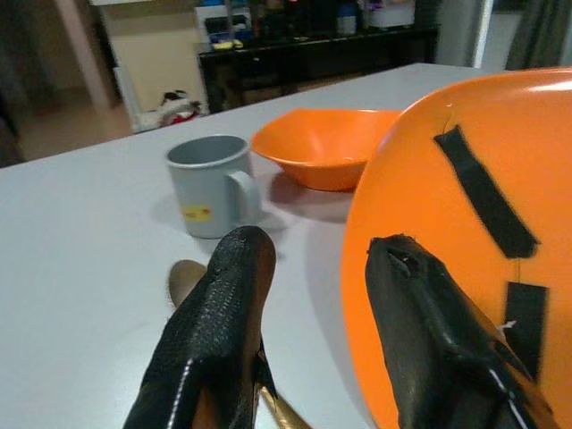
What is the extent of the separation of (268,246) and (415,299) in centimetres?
3.9

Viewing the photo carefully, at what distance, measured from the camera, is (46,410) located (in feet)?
0.714

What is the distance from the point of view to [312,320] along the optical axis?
0.254 m

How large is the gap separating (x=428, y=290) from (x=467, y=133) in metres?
0.185

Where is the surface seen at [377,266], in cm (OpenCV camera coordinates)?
(2.3, 1.3, 9.2)

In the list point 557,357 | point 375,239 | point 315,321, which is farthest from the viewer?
point 315,321

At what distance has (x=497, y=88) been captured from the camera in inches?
8.59

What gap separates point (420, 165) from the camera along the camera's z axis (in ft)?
0.739

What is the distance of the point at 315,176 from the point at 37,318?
0.278 m

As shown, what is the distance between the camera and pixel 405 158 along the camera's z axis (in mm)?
229

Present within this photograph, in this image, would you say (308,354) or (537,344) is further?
(308,354)

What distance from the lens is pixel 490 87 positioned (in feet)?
0.721

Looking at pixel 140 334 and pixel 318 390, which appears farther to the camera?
pixel 140 334

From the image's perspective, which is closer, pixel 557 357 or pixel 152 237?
pixel 557 357

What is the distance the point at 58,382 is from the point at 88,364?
0.060ft

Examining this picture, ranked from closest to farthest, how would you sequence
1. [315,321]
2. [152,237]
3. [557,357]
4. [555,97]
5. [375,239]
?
[375,239]
[557,357]
[555,97]
[315,321]
[152,237]

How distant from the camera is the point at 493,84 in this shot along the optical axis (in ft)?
0.719

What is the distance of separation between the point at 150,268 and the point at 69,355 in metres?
0.093

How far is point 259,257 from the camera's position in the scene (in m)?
0.083

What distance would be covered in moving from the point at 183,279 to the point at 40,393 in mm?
111

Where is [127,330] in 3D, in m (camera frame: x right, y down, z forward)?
(-0.117, 0.084, 0.264)

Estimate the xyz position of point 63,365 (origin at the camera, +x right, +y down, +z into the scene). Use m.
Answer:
(-0.151, 0.102, 0.243)

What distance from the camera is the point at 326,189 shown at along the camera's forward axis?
41.2cm
